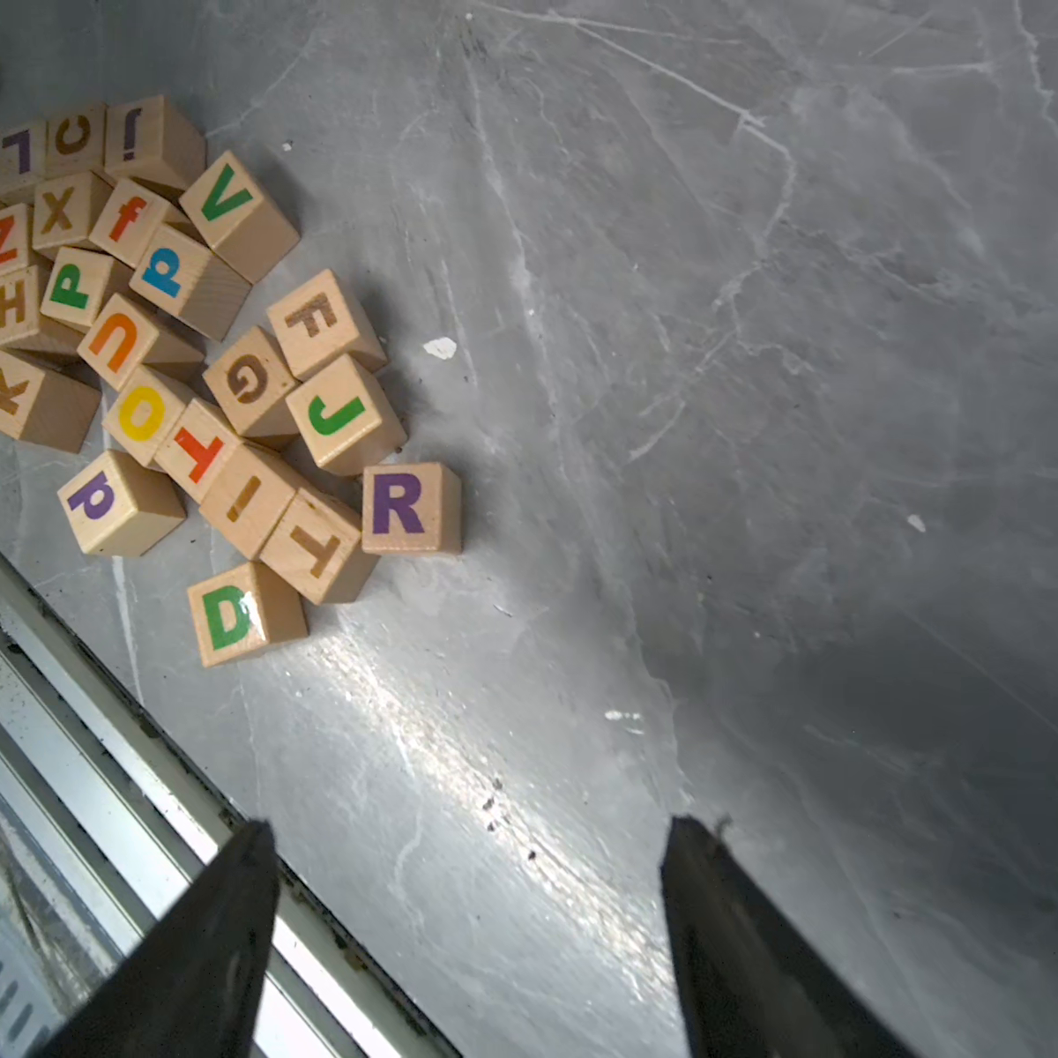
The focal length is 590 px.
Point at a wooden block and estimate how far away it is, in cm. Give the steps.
Pixel: (245, 607)
Endpoints: (234, 569), (257, 653)
Span in pixels = √((257 - 234)² + (653 - 569)²) = 87 px
Physical span ≈ 3.0 cm
Distance = focal length × physical span / span in pixels = 590 × 3.0 / 87 = 20.3 cm
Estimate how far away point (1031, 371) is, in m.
0.19
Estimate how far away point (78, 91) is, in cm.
30.3
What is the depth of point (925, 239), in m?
0.20
